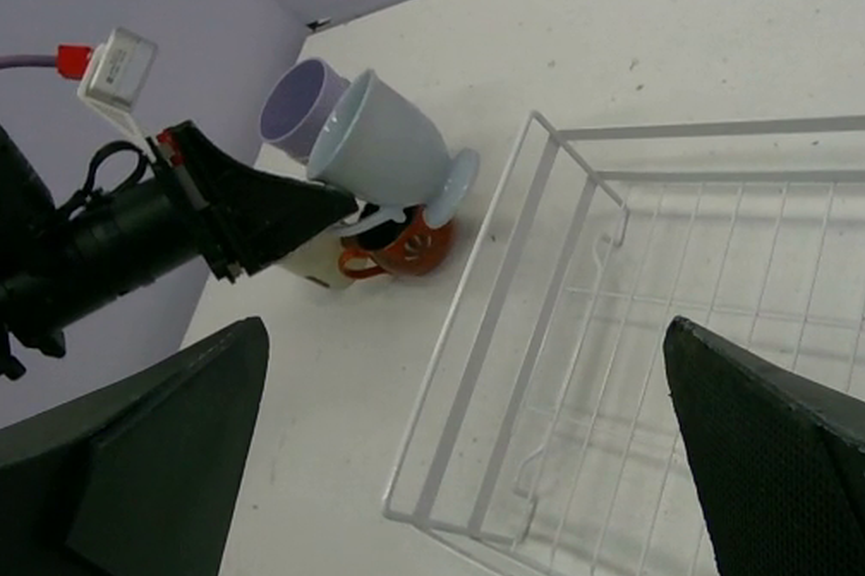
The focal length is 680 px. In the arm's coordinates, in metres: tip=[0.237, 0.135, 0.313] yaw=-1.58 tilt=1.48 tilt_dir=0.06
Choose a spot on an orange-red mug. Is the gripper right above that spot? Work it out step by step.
Orange-red mug: pixel (402, 249)
Spot straight below the gripper: (815, 521)
Offset right in the image ≈ -0.255 m
Offset up in the image ≈ 0.238 m
Image right, in the arm's axes = (cos(yaw), sin(yaw)) = (cos(-1.58), sin(-1.58)) = (-0.009, -1.000)
Image up, in the arm's axes = (-sin(yaw), cos(yaw)) = (1.000, -0.009)
Move = offset right × image right + offset up × image up = -0.255 × (-0.009, -1.000) + 0.238 × (1.000, -0.009) = (0.240, 0.253) m
New position = tip + move = (0.237, 0.135) + (0.240, 0.253) = (0.477, 0.388) m
Length of the move = √(0.240² + 0.253²) = 0.349 m
Lined up (within 0.02 m)? 0.349 ≥ 0.02, so no
